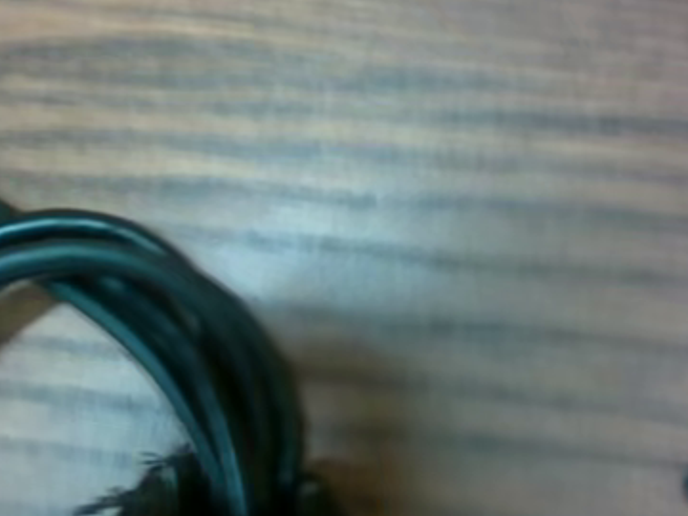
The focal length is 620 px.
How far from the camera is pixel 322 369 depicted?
102 millimetres

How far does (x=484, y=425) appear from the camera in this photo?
103 mm

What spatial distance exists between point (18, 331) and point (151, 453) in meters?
0.031

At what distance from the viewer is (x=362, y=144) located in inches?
4.34

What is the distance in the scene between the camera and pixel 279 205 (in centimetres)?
10.7

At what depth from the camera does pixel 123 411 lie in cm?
9.8

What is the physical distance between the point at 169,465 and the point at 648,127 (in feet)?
0.322

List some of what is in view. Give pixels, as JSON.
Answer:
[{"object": "cables", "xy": [237, 371]}]

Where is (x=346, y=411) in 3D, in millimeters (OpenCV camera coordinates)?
(0, 25, 101)

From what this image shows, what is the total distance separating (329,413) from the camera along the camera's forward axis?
10.1cm

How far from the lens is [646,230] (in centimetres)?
11.1

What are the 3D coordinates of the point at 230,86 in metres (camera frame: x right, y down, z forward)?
(-0.021, -0.031, 0.111)

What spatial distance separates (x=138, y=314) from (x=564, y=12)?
9.1cm

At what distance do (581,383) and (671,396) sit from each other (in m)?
0.014

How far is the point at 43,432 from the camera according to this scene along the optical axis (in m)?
0.097
